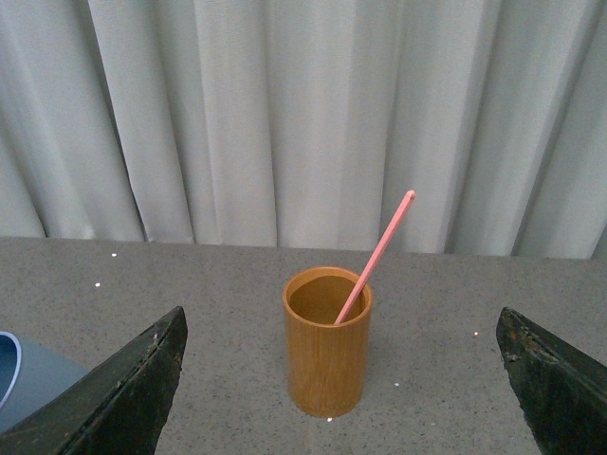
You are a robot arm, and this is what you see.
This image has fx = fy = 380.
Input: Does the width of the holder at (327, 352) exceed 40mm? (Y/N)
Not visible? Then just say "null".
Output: Y
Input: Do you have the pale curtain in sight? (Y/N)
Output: Y
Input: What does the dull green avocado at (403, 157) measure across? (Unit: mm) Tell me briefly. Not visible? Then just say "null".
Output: null
